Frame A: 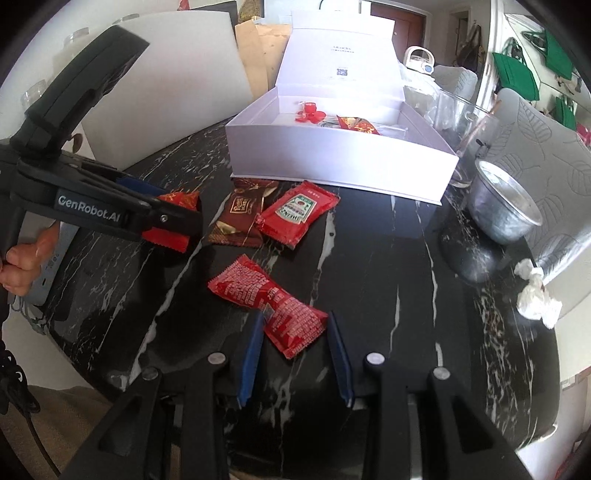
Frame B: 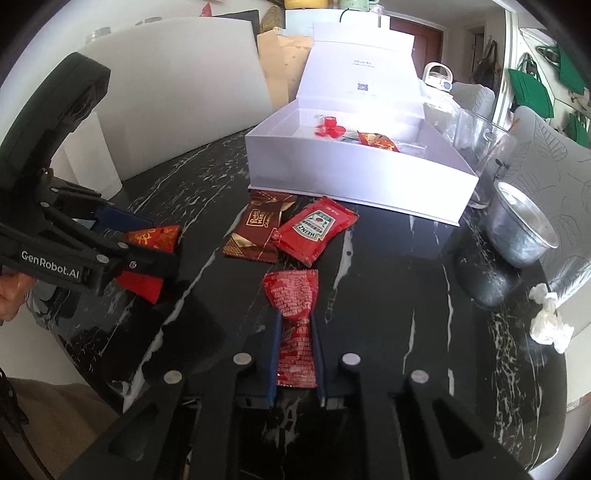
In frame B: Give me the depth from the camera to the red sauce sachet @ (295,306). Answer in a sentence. The distance from the camera to the red sauce sachet @ (295,306) is 12.6 centimeters.
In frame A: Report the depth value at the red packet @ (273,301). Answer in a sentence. The picture puts the red packet @ (273,301) at a depth of 12.5 centimeters.
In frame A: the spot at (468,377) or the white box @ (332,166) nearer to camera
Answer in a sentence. Of the spot at (468,377) and the white box @ (332,166), the one in front from the camera's view is the spot at (468,377).
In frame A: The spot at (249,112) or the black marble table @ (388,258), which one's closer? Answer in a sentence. The nearer to the camera, of the black marble table @ (388,258) and the spot at (249,112), is the black marble table @ (388,258).
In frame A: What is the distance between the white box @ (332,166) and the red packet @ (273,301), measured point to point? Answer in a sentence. The distance separating the white box @ (332,166) and the red packet @ (273,301) is roughly 13.6 centimeters.
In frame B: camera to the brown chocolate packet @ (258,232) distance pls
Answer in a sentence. Seen from the camera, the brown chocolate packet @ (258,232) lies at a depth of 16.9 centimeters.
